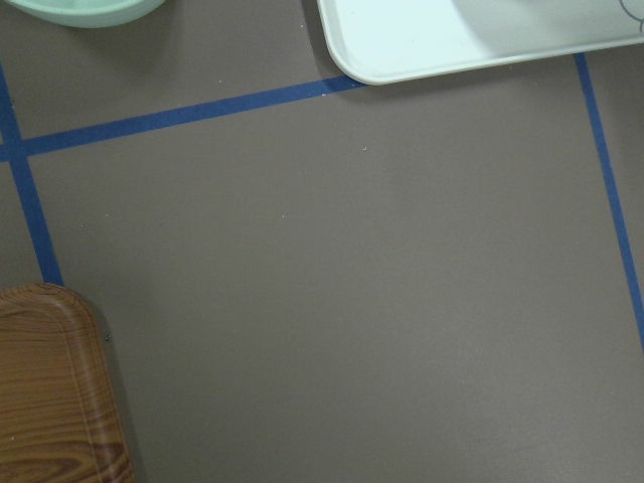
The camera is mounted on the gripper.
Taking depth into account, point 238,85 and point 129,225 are 11.4 cm apart.
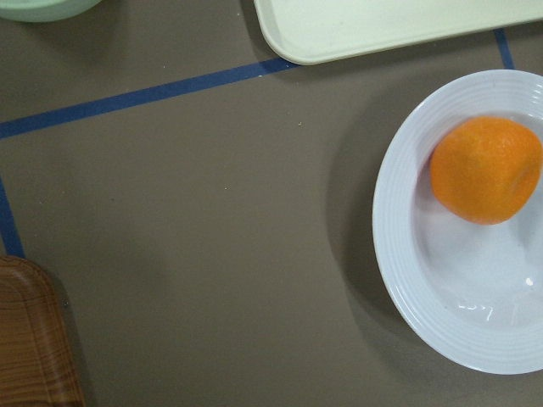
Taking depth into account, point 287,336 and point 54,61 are 25.2 cm apart.
